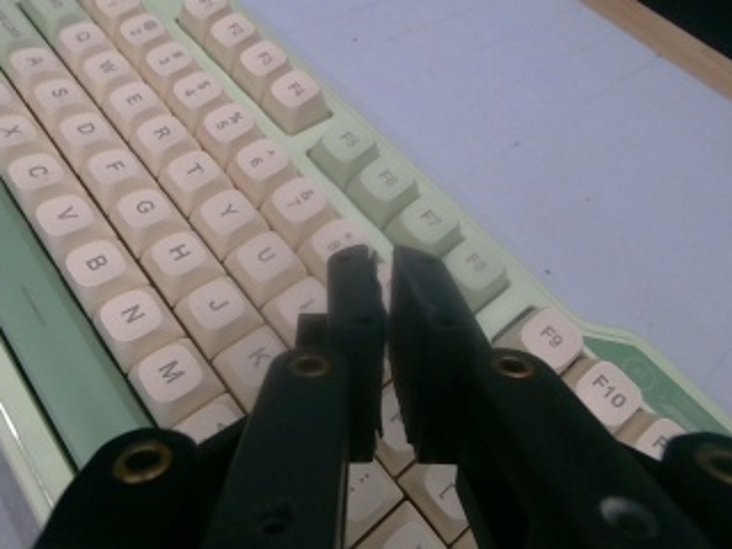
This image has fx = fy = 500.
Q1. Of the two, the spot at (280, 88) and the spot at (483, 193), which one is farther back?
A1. the spot at (483, 193)

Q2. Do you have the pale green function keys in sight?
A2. yes

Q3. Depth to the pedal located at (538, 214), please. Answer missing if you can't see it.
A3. missing

